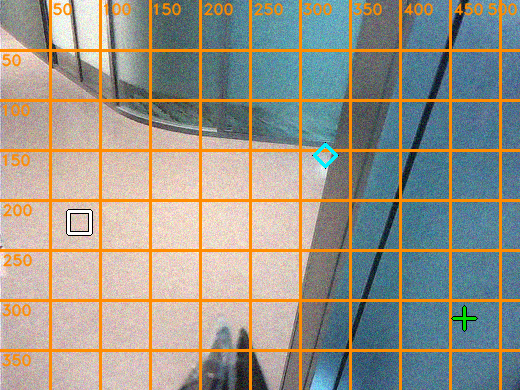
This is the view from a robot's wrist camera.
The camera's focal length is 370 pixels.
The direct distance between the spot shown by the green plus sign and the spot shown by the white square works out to 1.5 m.
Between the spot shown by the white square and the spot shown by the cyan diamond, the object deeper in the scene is the spot shown by the cyan diamond.
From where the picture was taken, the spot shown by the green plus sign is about 0.3 m away.
